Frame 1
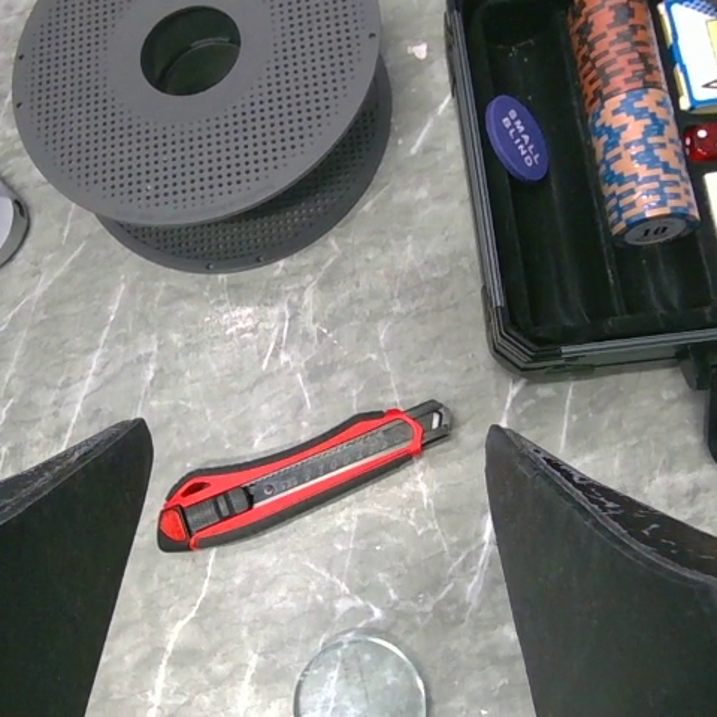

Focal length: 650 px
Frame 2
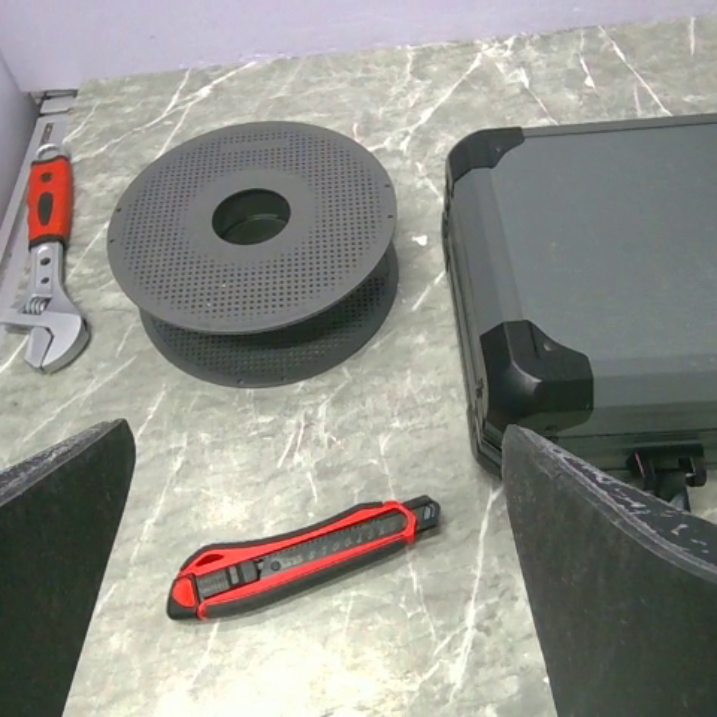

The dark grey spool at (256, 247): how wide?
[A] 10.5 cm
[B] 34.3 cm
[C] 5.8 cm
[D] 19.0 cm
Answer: D
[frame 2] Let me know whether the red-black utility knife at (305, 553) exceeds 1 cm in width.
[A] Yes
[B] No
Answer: A
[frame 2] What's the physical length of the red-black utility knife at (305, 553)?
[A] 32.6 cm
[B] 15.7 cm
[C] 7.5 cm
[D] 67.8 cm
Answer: B
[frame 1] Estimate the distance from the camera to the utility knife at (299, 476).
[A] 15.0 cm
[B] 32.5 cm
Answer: B
